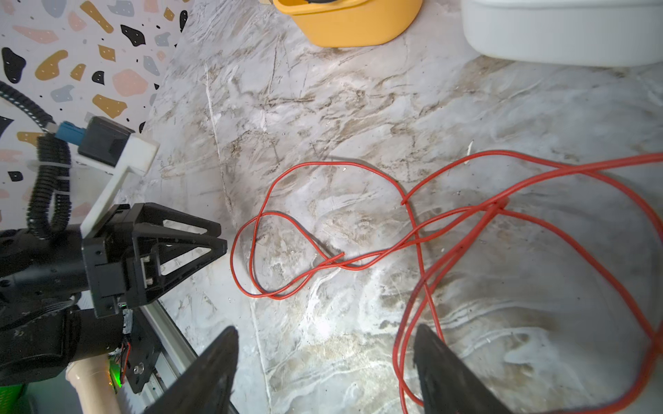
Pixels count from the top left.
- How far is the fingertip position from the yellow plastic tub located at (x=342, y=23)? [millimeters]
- Roughly 252 millimeters
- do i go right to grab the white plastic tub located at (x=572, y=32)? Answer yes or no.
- Yes
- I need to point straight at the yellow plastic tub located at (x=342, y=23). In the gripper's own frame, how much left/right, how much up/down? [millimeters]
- 19 millimeters right, 132 millimeters up
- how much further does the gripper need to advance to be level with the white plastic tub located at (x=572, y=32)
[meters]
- Roughly 0.106 meters
